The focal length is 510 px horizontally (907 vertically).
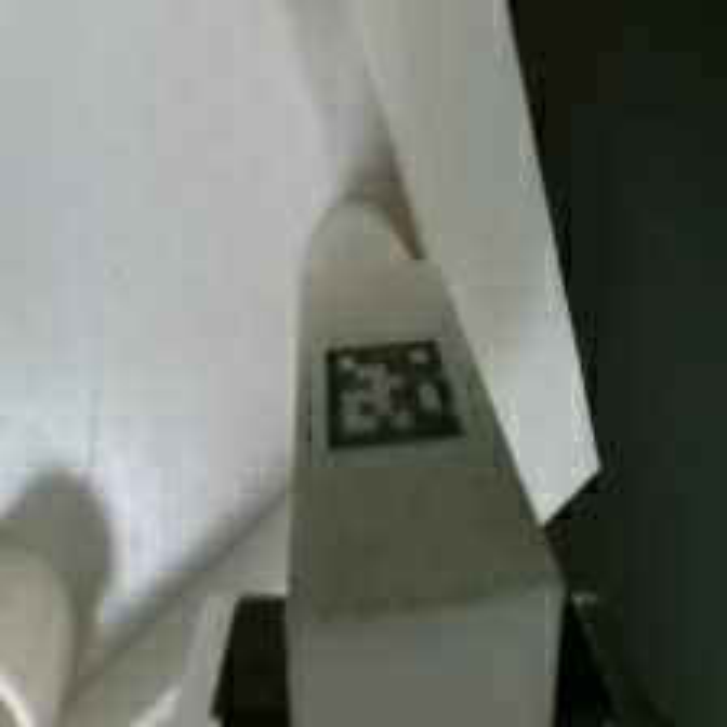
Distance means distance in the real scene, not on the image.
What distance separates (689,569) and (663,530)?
0.051ft

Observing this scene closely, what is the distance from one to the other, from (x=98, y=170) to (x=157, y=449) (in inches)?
1.75

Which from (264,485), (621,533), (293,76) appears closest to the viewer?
(293,76)

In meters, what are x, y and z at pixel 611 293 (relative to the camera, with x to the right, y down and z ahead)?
(0.072, -0.011, 0.153)

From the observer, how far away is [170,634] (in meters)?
0.14

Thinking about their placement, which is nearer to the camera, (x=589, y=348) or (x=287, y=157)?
(x=287, y=157)

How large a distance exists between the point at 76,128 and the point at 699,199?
6.69 inches

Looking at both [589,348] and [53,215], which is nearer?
[53,215]

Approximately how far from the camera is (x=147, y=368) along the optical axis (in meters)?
0.14

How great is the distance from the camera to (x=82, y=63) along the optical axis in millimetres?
123

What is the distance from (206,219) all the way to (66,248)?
0.04m

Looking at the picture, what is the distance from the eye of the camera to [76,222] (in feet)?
0.43

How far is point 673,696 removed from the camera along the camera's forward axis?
0.625ft

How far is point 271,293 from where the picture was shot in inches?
5.47

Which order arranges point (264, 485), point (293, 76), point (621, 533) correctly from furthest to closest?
point (621, 533)
point (264, 485)
point (293, 76)

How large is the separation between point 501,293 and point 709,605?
126 mm

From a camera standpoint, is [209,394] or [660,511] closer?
[209,394]

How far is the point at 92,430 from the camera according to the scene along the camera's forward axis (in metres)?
0.14

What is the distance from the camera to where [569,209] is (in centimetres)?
14.6

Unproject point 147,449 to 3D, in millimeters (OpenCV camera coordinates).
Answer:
(-62, 14, 144)

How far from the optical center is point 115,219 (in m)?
0.13

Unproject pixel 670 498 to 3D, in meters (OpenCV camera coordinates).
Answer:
(0.100, 0.026, 0.172)
